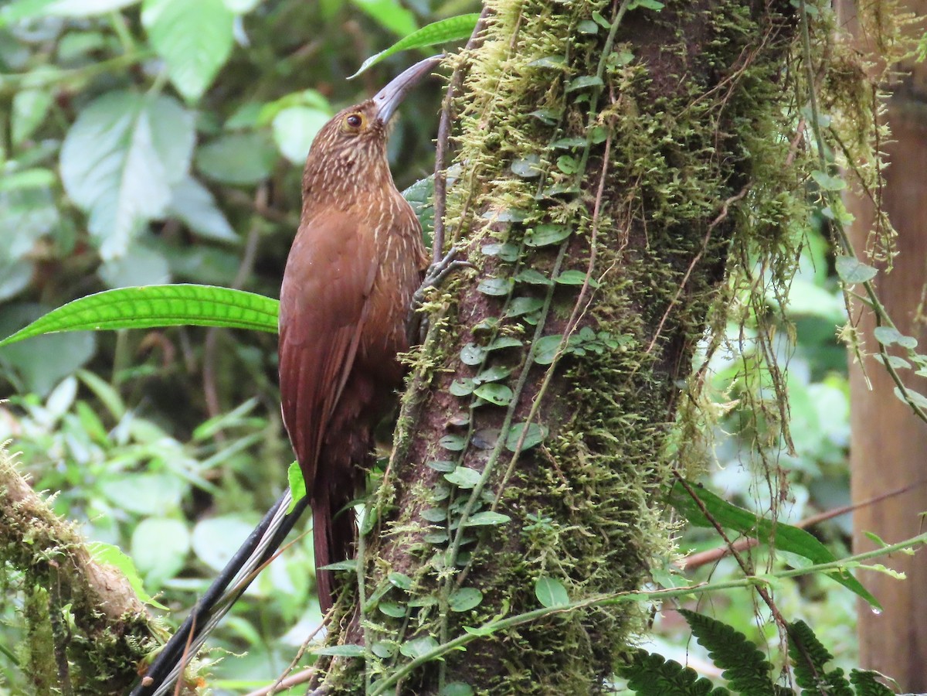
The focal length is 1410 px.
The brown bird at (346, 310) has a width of 6.6 cm.
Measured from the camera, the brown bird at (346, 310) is 76.0 cm away.
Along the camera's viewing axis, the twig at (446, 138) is 66.0 cm out.
